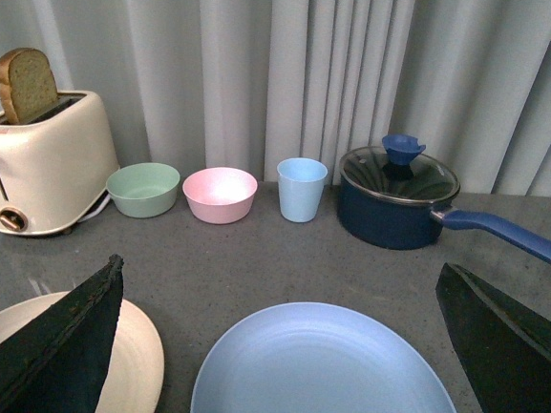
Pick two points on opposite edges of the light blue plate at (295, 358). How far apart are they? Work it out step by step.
Physical size ≈ 20.3 cm
Edge pixels: (206, 357), (422, 357)
Size in pixels = 422 - 206 = 216 px
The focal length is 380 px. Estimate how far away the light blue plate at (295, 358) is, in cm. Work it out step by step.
Depth = focal length * physical size / size in pixels = 380 * 20.3 / 216 = 35.7 cm
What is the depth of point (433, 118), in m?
0.604
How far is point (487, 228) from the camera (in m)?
0.446
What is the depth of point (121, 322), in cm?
39.2
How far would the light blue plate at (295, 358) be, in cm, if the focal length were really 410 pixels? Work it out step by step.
Depth = focal length * physical size / size in pixels = 410 * 20.3 / 216 = 38.5 cm
